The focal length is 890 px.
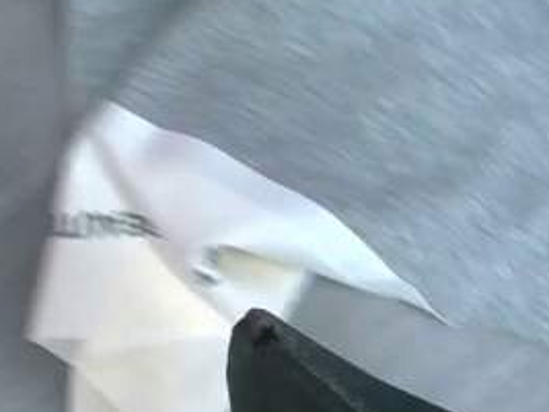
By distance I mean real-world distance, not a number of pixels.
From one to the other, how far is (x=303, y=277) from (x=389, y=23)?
82 mm

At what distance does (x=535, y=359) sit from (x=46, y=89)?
6.66 inches

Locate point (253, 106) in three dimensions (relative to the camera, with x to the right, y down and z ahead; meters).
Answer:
(-0.007, -0.030, 0.276)

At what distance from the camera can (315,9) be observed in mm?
289

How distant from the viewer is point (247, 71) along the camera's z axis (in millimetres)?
283

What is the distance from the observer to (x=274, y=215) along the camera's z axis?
0.804 feet

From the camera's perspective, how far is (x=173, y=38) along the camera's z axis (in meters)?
0.28

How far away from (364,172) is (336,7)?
5.4 cm

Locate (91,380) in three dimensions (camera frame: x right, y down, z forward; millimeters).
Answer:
(-56, 54, 273)

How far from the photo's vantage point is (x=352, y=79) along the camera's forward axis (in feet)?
0.94

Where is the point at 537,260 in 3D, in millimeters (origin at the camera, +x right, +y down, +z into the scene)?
(74, 16, 291)

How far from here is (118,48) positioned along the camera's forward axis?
28.3cm

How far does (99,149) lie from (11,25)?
0.172ft

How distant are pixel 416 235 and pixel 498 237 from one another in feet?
0.09

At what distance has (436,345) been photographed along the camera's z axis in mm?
290

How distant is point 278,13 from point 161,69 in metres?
0.04

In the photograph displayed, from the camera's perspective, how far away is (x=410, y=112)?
11.40 inches

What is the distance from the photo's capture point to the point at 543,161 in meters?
0.29
